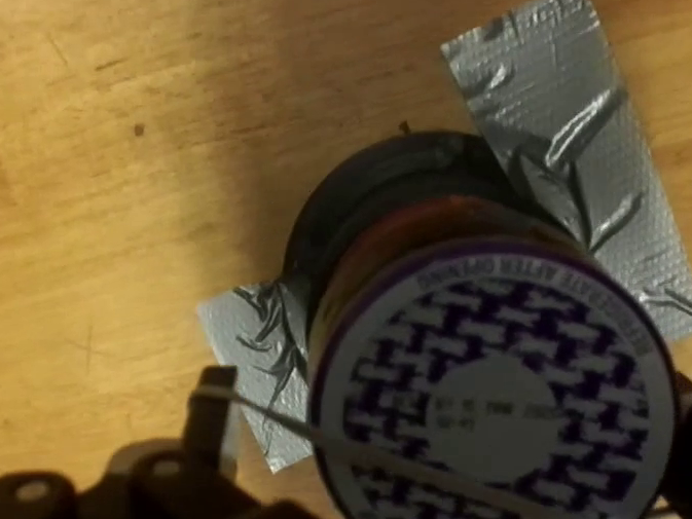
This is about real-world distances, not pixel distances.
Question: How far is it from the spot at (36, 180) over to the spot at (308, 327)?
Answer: Around 4.4 inches

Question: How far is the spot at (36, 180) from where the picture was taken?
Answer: Around 10.4 inches

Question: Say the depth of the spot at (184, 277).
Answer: Around 10.7 inches

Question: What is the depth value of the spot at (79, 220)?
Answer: Around 10.5 inches

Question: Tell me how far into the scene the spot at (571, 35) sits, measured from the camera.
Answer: Around 9.8 inches

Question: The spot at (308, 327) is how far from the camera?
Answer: Around 10.7 inches

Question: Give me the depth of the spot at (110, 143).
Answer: Around 10.3 inches

